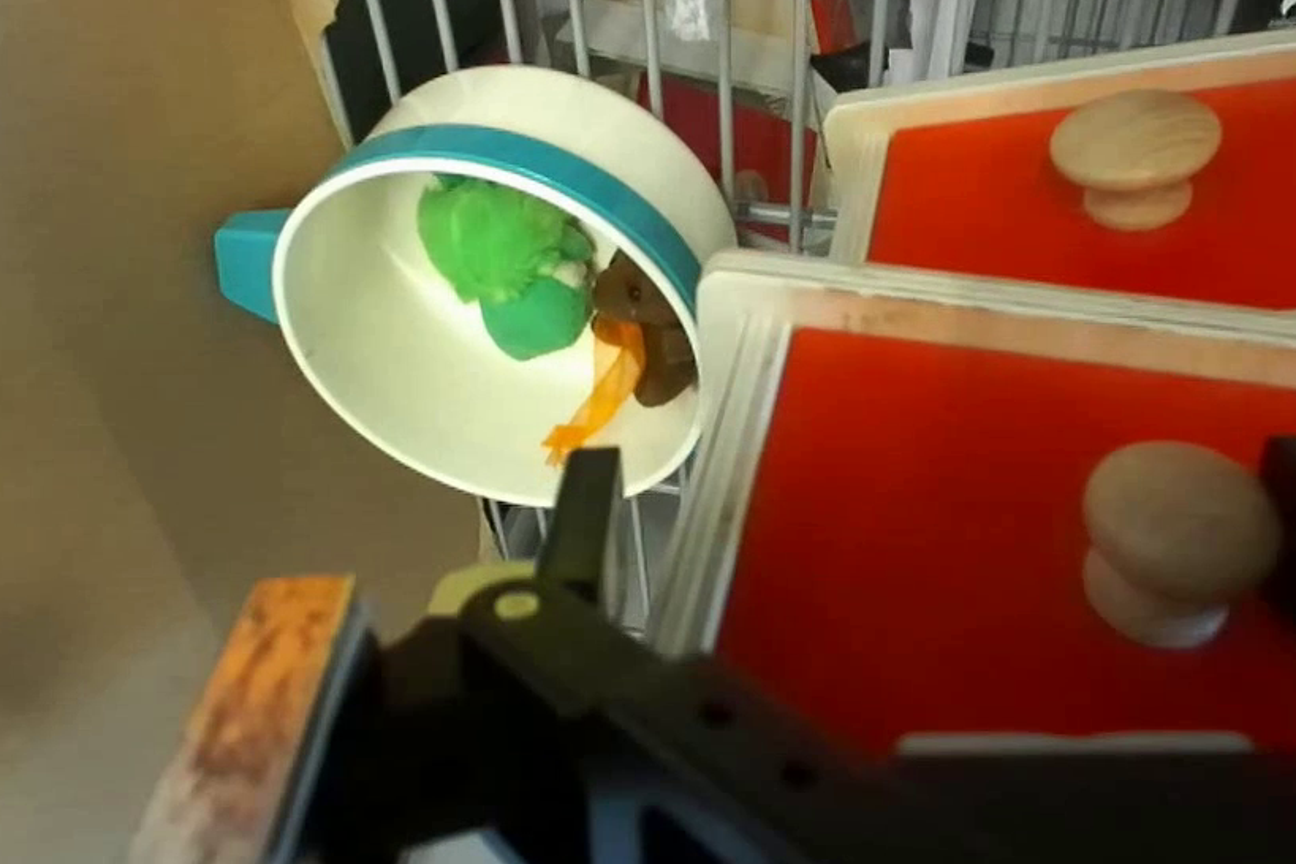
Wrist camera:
- Give the depth of the round wooden knob relative to the camera. Roughly is fine.
- Approximately 15 cm
- is the round wooden knob thinner than 1 cm across
- No
- Estimate how far from the lens the fuzzy green plush toy is. Roughly is fine.
- Approximately 33 cm
